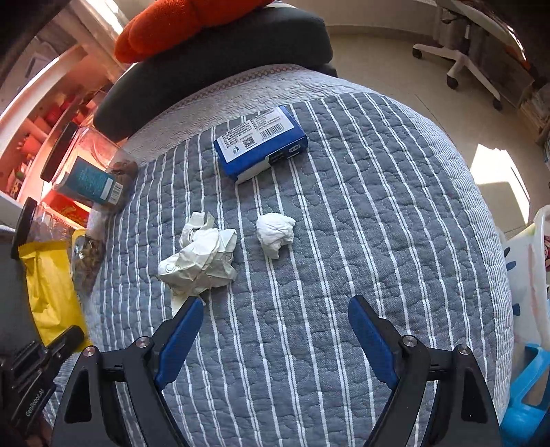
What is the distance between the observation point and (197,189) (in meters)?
0.237

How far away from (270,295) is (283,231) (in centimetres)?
5.6

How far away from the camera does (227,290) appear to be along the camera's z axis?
192mm

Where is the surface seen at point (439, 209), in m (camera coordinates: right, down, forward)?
(0.162, -0.032, 0.162)

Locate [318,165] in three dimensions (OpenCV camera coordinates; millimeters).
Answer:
(44, -79, 207)

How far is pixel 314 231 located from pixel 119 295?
10.28 inches

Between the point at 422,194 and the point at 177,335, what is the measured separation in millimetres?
228

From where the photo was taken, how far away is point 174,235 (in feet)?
0.744

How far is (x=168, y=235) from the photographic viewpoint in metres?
0.227

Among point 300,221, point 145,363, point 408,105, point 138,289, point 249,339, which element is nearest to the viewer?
point 145,363

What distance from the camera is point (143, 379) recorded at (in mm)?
50

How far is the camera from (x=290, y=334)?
16.6cm

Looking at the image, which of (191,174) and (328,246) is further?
(191,174)

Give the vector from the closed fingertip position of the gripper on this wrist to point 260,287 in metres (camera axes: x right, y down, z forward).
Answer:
(-0.015, 0.004, 0.055)

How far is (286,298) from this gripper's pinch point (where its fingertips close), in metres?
0.049

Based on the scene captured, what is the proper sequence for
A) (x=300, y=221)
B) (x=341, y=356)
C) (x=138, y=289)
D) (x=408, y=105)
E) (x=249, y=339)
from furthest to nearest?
(x=408, y=105) → (x=138, y=289) → (x=300, y=221) → (x=249, y=339) → (x=341, y=356)

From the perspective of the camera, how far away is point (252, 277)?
0.189m

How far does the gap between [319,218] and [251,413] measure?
19.5cm

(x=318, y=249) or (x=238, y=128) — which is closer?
(x=318, y=249)

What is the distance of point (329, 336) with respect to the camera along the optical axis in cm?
15.7

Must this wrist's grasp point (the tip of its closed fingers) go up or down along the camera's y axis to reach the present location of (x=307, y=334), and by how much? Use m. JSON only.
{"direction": "down", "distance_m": 0.040}

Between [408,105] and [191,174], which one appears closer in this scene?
[191,174]

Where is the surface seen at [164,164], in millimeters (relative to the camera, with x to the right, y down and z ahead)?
(-160, -111, 261)

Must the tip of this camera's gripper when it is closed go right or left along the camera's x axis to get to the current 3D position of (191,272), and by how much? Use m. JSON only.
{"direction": "left", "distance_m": 0.070}

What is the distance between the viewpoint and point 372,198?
0.183m

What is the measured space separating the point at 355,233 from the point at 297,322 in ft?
0.302

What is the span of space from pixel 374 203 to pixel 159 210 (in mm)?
247
